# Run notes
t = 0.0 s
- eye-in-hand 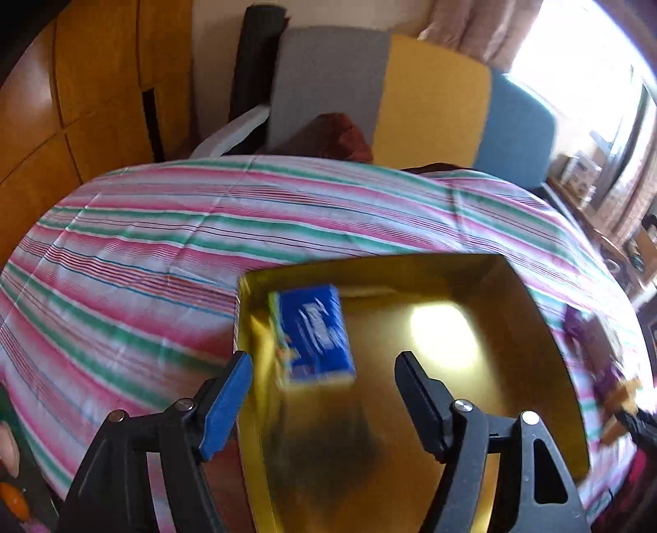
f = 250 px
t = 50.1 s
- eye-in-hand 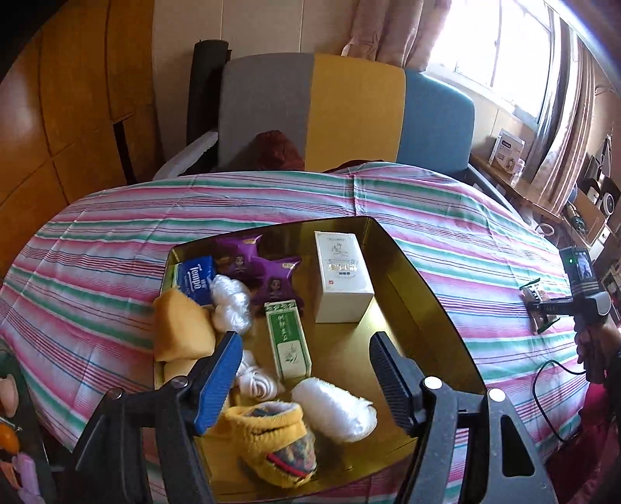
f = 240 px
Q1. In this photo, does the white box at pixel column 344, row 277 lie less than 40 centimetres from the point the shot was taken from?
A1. Yes.

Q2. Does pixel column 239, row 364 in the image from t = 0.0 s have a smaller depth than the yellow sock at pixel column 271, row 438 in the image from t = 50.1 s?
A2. Yes.

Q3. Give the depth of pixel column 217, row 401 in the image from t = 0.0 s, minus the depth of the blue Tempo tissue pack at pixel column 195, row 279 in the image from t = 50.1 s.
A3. -17.3 centimetres.

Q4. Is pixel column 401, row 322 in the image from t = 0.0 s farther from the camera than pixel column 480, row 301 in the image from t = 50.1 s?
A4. No.

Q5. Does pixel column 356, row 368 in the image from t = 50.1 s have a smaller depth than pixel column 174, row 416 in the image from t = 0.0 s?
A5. No.

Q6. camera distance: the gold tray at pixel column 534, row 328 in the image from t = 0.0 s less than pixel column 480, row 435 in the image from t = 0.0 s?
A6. No.

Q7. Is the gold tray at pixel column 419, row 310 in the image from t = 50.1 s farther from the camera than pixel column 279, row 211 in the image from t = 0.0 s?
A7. No.

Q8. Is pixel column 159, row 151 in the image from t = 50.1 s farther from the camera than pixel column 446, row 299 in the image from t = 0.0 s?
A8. Yes.

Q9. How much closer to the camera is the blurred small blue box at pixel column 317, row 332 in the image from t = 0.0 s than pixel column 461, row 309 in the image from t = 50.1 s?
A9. 11.1 centimetres.

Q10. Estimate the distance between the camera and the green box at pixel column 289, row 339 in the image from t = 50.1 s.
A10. Approx. 20.6 centimetres.

